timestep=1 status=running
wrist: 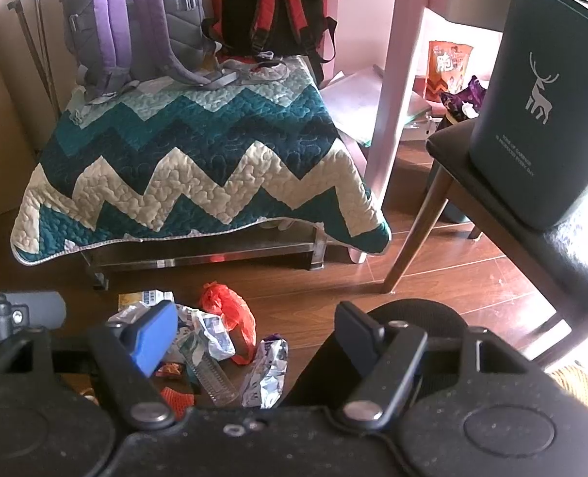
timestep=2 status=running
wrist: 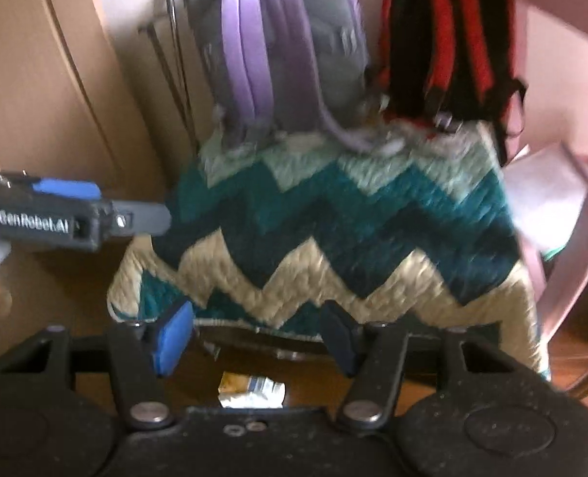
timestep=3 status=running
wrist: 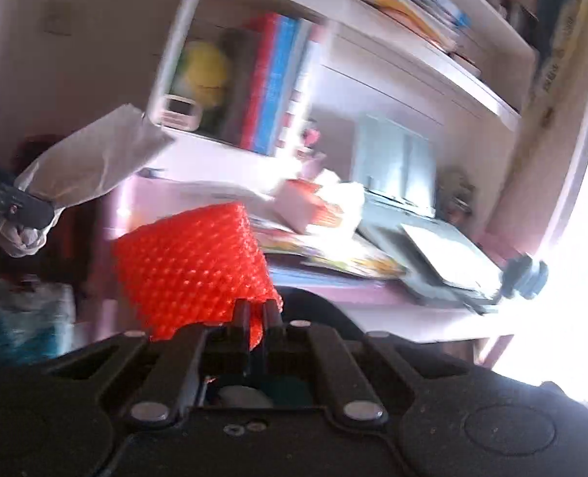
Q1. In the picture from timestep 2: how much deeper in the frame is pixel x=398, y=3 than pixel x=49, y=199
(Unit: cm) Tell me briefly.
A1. It's 42.6 centimeters farther away.

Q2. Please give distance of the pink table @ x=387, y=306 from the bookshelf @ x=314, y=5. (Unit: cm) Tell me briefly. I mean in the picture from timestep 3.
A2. Looks like 59.4 centimeters.

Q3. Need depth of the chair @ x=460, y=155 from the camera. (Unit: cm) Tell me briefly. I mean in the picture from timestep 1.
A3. Roughly 53.8 centimeters.

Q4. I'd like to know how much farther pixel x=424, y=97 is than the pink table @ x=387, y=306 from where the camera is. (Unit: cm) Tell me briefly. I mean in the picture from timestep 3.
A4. Something like 53.2 centimeters.

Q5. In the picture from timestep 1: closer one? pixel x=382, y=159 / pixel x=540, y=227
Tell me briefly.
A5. Pixel x=540, y=227 is nearer the lens.

